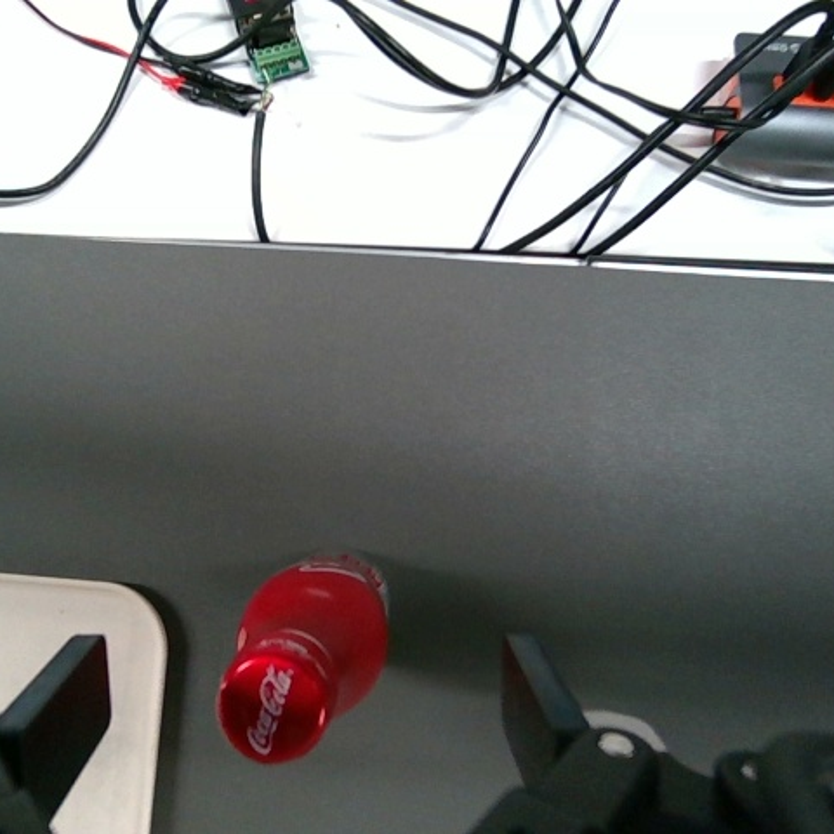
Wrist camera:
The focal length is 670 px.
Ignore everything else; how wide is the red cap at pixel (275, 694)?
2.7 centimetres
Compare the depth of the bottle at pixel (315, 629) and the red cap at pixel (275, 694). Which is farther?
the bottle
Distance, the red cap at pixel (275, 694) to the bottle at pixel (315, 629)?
3.0 centimetres
